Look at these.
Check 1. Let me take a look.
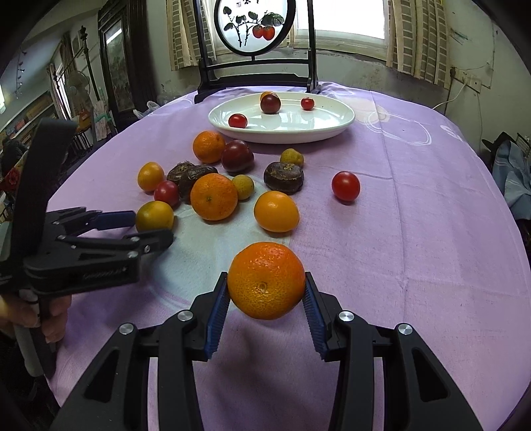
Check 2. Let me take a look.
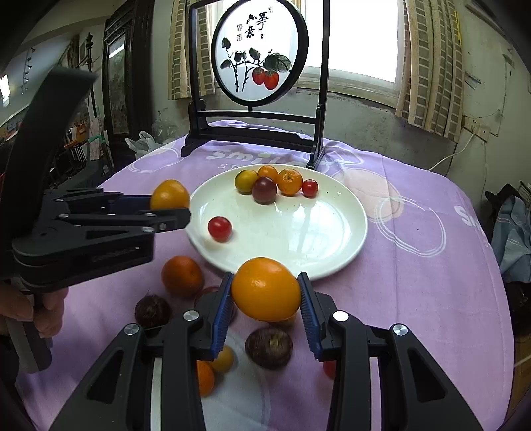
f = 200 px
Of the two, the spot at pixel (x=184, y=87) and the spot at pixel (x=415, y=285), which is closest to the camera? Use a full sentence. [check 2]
Of the spot at pixel (x=184, y=87) and the spot at pixel (x=415, y=285), nearest the camera position is the spot at pixel (x=415, y=285).
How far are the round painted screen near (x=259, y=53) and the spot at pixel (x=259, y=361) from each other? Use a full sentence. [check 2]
From the round painted screen near (x=259, y=53) to the spot at pixel (x=259, y=361) it is 51.2 cm.
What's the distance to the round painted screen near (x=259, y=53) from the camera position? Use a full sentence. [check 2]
The camera is separated from the round painted screen near (x=259, y=53) by 32.0 cm.
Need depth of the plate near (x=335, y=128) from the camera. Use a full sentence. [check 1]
The camera sees the plate near (x=335, y=128) at a depth of 23.8 cm.
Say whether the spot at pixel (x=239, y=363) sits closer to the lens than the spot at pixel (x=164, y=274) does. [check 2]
yes
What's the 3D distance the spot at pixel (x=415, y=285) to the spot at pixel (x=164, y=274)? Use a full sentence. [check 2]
distance from the spot at pixel (x=415, y=285) to the spot at pixel (x=164, y=274) is roughly 29.7 cm
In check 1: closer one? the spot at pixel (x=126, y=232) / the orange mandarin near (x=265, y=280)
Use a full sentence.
Looking at the spot at pixel (x=126, y=232) and the orange mandarin near (x=265, y=280), what sits nearer the lens is the orange mandarin near (x=265, y=280).
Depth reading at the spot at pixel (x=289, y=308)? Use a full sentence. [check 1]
The spot at pixel (x=289, y=308) sits 9.9 cm from the camera.
